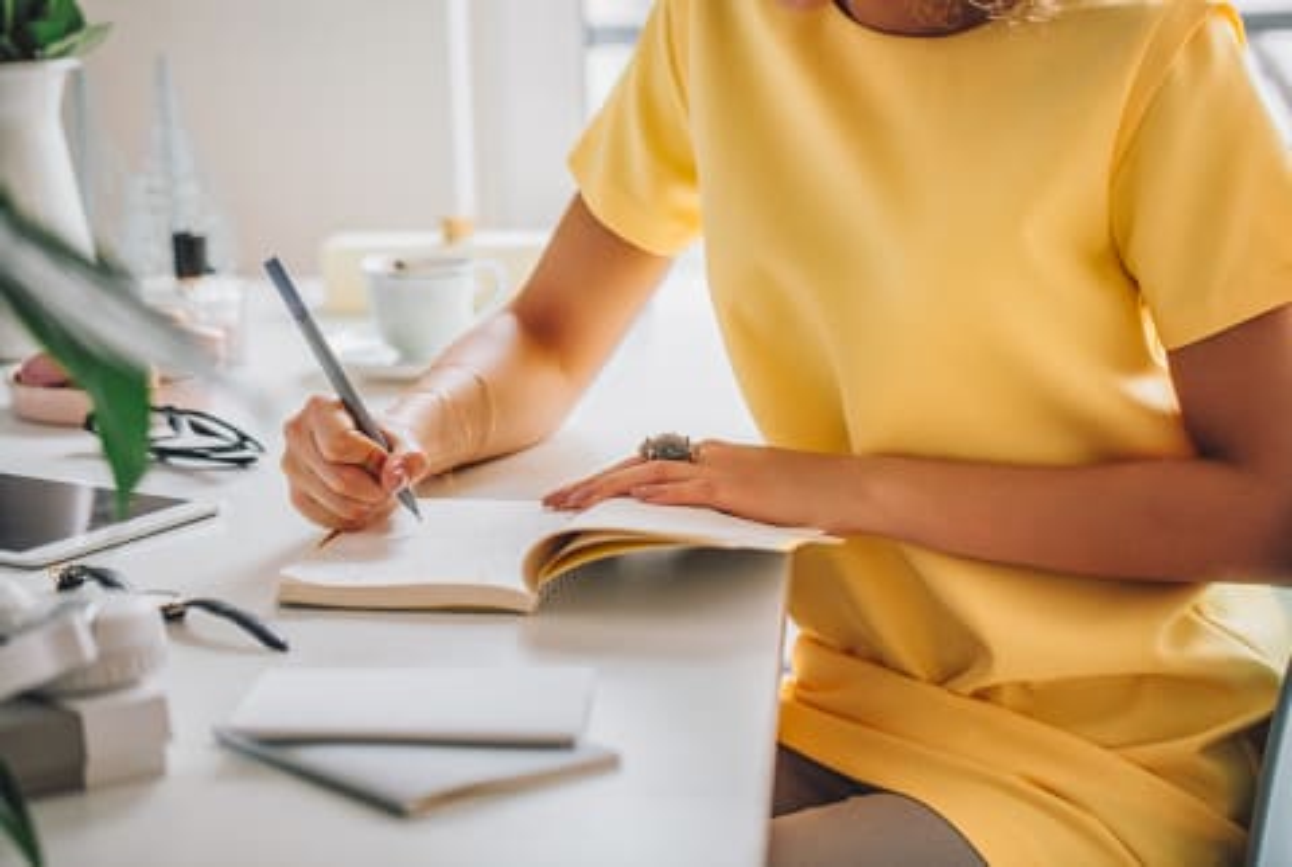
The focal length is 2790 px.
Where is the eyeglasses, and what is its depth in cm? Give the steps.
Location: (170, 601)
Edge pixels: (55, 572), (286, 642)
Size in the image = √((286 - 55)² + (642 - 572)²) = 241 px
Physical size ≈ 12.1 cm
Distance = focal length × physical size / size in the image = 2790 × 12.1 / 241 = 140.1 cm
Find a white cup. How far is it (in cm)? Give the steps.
Location: (429, 300)
Edge pixels: (372, 310), (504, 284)
Size in the image = √((504 - 372)² + (310 - 284)²) = 135 px
Physical size ≈ 9.2 cm
Distance = focal length × physical size / size in the image = 2790 × 9.2 / 135 = 190.1 cm
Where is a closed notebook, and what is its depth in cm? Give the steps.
Location: (421, 768)
Edge pixels: (216, 736), (612, 766)
Size in the image = √((612 - 216)² + (766 - 736)²) = 397 px
Physical size ≈ 16.8 cm
Distance = focal length × physical size / size in the image = 2790 × 16.8 / 397 = 118.1 cm
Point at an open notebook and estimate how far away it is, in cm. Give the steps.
Location: (504, 553)
Edge pixels: (278, 585), (833, 537)
Size in the image = √((833 - 278)² + (585 - 537)²) = 557 px
Physical size ≈ 28.2 cm
Distance = focal length × physical size / size in the image = 2790 × 28.2 / 557 = 141.3 cm
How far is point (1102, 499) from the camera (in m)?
1.463
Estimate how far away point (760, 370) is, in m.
1.606
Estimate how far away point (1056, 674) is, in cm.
148.9
